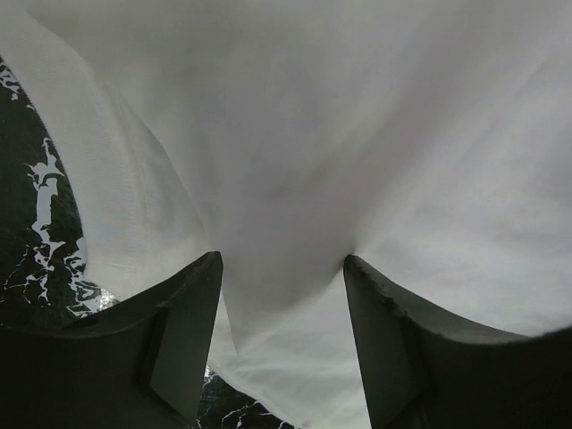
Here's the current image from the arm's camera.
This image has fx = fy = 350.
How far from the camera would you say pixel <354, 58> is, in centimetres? Around 14 centimetres.
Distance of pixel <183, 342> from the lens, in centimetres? Estimated at 10 centimetres.
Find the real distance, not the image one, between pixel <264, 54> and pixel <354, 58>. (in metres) Best guess: 0.04 metres.
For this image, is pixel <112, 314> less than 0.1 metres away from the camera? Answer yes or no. Yes.
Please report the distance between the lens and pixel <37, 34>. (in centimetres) The depth is 12 centimetres.
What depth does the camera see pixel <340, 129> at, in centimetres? Depth: 15 centimetres.
